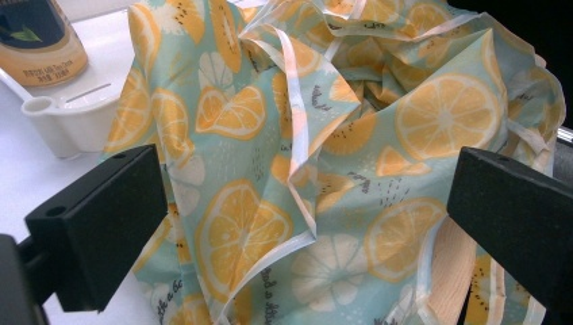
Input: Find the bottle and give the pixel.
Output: (41, 41)
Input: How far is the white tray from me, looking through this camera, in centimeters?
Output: 16.6 centimetres.
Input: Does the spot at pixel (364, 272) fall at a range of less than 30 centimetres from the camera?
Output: Yes.
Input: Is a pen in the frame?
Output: No.
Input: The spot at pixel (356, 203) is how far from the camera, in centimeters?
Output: 14.6 centimetres.
